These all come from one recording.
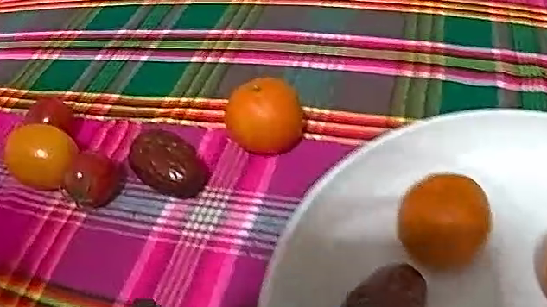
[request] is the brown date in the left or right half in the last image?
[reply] left
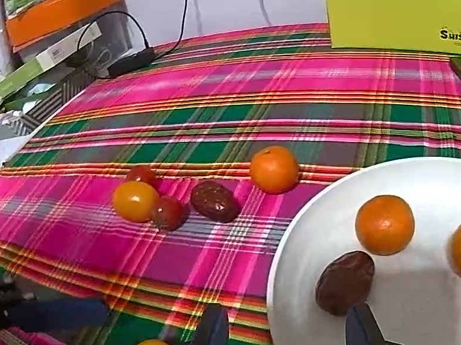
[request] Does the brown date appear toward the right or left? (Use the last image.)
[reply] right
